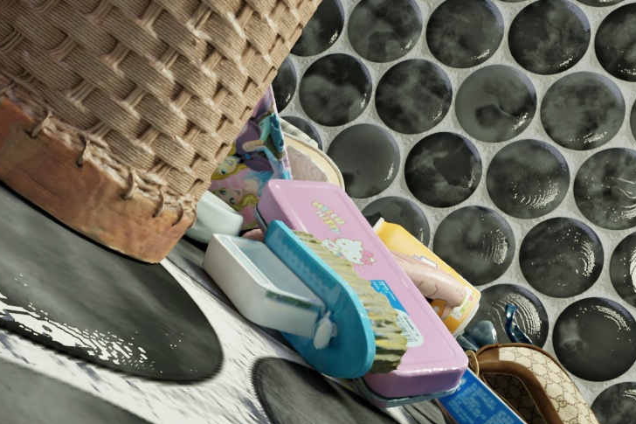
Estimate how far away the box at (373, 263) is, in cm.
56.7
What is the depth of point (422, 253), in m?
0.836
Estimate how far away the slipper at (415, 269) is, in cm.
67.0
